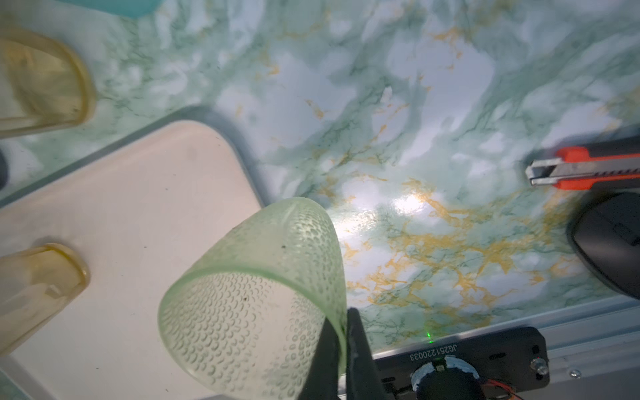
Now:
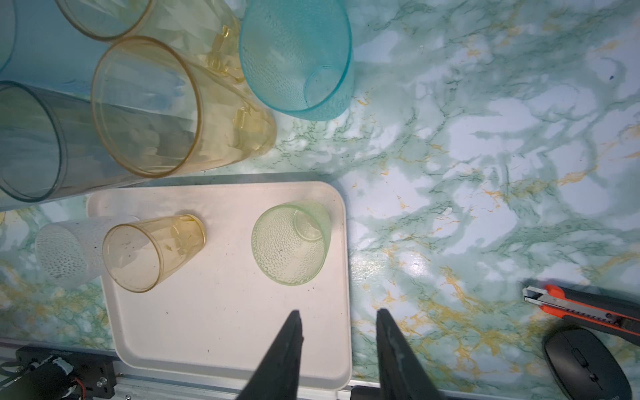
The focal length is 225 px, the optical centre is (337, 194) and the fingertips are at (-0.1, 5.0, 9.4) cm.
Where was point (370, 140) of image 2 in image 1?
[230, 23]
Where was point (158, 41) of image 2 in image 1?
out of view
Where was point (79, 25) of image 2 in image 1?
out of view
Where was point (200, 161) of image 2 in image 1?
out of view
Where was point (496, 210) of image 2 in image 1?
[458, 62]
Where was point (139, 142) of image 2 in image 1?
out of view
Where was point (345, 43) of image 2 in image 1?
out of view
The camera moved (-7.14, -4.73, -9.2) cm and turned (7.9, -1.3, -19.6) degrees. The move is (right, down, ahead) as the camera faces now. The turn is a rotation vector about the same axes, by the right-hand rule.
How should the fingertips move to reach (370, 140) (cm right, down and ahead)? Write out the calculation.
In image 1: (230, 23)
Lens distortion: small
Without the rotation = (230, 23) rotated by (-7.9, 1.3, 19.6) degrees = (298, 47)
Shift in y = 47 - 140 = -93 px
Pixels from centre = 47 - 194 = -147 px
Depth = (focal length * move down - pixels from centre * move ahead) / shift = (225 * (-4.73) - (-147) * (-9.2)) / (-93) = (-1064.25 - 1352.4) / (-93) = -2416.65 / (-93) = 26.0 cm
Right of the camera: about 3.8 cm
Down from the camera: about -5.8 cm
From the fingertips = (right, down, depth) - fingertips = (3.8, -5.8, 26.0) - (-0.1, 5.0, 9.4) = (3.9, -10.8, 16.6) cm
Is that point where the fingertips would close? no
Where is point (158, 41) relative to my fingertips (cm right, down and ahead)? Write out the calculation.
In image 1: out of view, so can't triangulate
Depth: about 13.8 cm
Right of the camera: about -11.1 cm
Down from the camera: about -8.8 cm
From the fingertips = (right, down, depth) - fingertips = (-11.1, -8.8, 13.8) - (-0.1, 5.0, 9.4) = (-11.0, -13.8, 4.4) cm
Is that point where the fingertips would close? no
